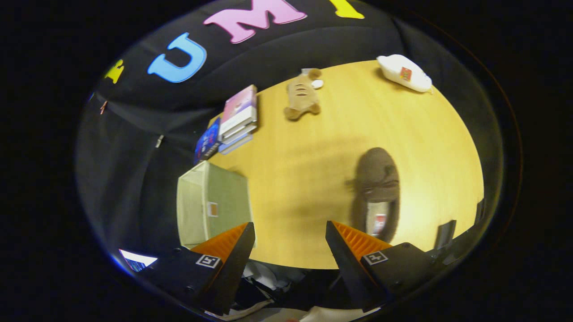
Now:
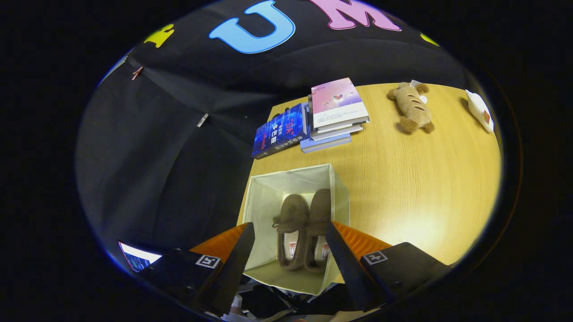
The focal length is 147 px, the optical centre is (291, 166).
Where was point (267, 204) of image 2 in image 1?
[195, 196]
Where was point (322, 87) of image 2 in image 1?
[233, 98]
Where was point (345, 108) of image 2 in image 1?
[240, 114]
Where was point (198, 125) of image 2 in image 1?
[157, 146]
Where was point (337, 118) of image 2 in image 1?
[233, 123]
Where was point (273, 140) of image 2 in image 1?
[203, 149]
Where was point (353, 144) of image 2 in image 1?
[253, 141]
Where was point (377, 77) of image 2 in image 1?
[284, 75]
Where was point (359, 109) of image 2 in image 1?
[246, 113]
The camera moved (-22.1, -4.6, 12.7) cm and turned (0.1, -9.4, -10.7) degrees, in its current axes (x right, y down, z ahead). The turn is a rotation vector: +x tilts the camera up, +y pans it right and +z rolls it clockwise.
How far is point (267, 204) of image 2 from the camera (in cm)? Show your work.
Same point in image 1: (195, 196)
Lens distortion: too large to triangulate
Depth by eye ≈ 35.4 cm
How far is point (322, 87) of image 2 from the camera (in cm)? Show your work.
Same point in image 1: (233, 98)
Lens distortion: too large to triangulate
Depth by eye ≈ 46.8 cm
